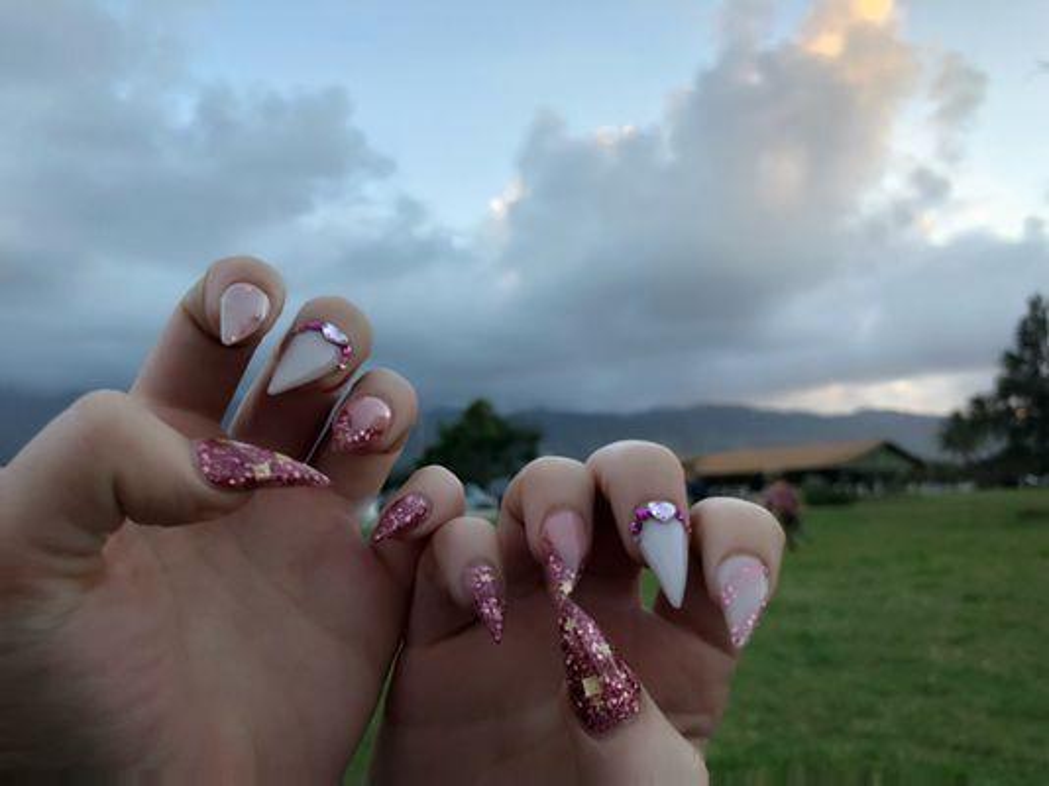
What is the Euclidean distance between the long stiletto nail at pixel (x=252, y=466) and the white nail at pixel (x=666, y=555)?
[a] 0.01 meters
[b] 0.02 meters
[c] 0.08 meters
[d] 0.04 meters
c
